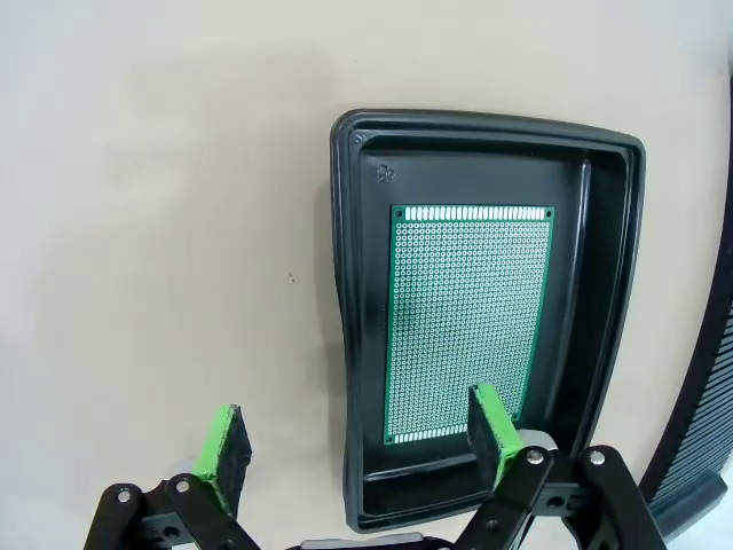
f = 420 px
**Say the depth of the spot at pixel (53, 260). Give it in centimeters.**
Around 13.6 cm.

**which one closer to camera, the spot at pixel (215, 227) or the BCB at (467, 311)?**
Looks like the spot at pixel (215, 227).

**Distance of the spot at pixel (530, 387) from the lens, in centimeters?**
It's roughly 20.9 cm from the lens.

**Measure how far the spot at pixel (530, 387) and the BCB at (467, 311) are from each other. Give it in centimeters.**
Estimated: 6.6 cm.

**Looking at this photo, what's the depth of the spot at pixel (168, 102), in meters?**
Maybe 0.131 m.

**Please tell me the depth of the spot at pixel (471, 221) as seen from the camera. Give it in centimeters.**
Maybe 17.2 cm.

